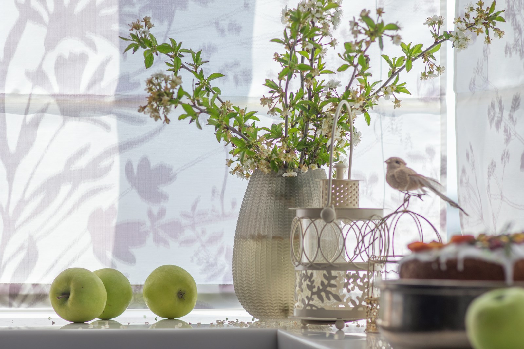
Is the bird figurine or is the ribbed ceramic vase near x=270, y=241 the farther one from the camera?
Options: the bird figurine | the ribbed ceramic vase
the ribbed ceramic vase
Say which is nearer to the lens: pixel x=16, y=194 or the white metal lantern.
Options: pixel x=16, y=194 | the white metal lantern
the white metal lantern
Quick one: depth of the lantern handle?
Options: 75 in | 53 in | 38 in
38 in
depth of the green apple on windowsill near x=77, y=295
Options: 191 in | 43 in | 116 in | 70 in
43 in
How long would a straight line from pixel x=323, y=268 to the white metal lantern near x=336, y=248 be?
Options: 3 in | 1 in | 2 in
2 in
